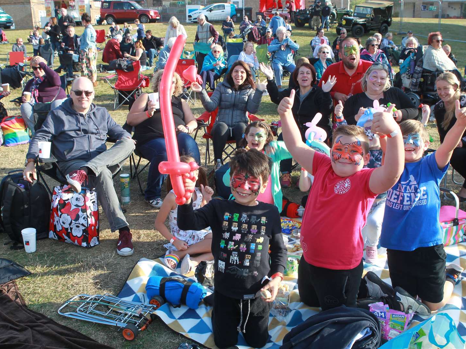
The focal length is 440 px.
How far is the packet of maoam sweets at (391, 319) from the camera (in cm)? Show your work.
Edge pixels: (369, 304), (410, 320)
Actual span ≈ 27.6 cm
Span in pixels = √((410 − 369)² + (320 − 304)²) = 44 px
Depth = focal length × actual span / span in pixels = 440 × 27.6 / 44 = 276.0 cm
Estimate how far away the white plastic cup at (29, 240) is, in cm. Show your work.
Edge pixels: (28, 227), (28, 253)
Actual span ≈ 22.4 cm
Span in pixels = 253 − 227 = 26 px
Depth = focal length × actual span / span in pixels = 440 × 22.4 / 26 = 379.1 cm
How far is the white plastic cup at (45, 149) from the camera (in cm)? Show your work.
Edge pixels: (44, 141), (44, 159)
Actual span ≈ 16.3 cm
Span in pixels = 159 − 141 = 18 px
Depth = focal length × actual span / span in pixels = 440 × 16.3 / 18 = 398.4 cm
